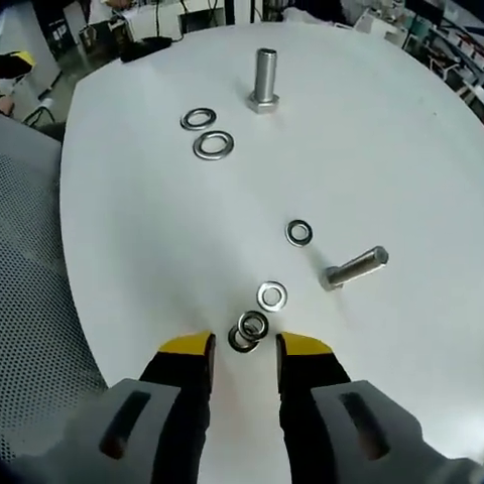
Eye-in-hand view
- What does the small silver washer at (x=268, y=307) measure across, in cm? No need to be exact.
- It's about 2 cm across.
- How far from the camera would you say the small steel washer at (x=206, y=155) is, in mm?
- The depth is 171 mm.
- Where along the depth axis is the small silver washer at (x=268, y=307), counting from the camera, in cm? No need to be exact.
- The small silver washer at (x=268, y=307) sits about 13 cm away.
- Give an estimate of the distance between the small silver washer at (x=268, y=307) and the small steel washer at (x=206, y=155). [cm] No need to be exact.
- About 13 cm, straight-line.
